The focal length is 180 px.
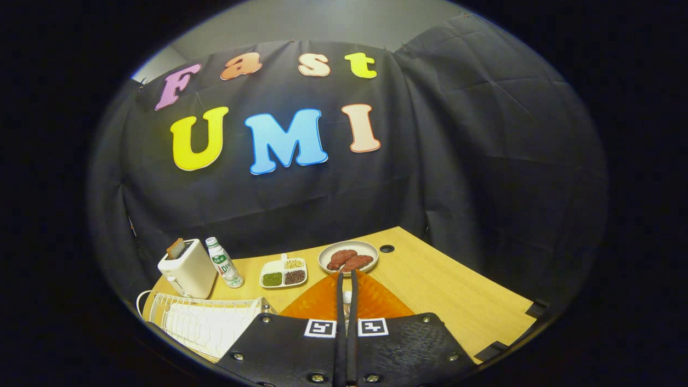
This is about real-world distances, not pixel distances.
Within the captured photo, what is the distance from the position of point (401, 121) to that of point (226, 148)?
0.906 meters

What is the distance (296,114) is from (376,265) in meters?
0.778

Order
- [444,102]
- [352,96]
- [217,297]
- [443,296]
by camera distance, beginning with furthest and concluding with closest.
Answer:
[352,96]
[444,102]
[217,297]
[443,296]

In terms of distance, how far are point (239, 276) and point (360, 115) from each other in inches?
37.56

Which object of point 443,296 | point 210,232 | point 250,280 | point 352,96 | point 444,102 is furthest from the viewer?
point 352,96

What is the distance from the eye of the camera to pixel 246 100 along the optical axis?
63.2 cm

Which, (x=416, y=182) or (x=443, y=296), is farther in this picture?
(x=416, y=182)

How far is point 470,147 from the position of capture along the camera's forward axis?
629mm

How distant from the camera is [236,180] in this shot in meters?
0.664

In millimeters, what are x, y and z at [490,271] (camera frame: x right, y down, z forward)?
(678, 402, 540)

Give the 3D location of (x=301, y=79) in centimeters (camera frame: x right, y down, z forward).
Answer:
(-22.2, -66.5, 71.7)

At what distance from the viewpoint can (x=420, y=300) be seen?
12.27 inches

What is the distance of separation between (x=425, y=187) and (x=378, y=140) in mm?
386

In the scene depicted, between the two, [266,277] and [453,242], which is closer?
[266,277]

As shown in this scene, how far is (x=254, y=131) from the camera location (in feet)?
2.205

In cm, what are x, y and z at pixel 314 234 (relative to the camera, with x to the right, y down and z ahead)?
(-14.1, 22.0, 82.2)

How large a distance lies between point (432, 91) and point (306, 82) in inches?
26.11

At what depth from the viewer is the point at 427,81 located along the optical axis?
0.733m

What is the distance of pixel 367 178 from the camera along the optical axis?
895 mm

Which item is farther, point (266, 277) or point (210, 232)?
point (210, 232)

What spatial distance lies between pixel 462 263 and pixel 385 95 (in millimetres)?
1134

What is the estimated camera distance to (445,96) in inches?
26.17

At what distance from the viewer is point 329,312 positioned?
78 millimetres
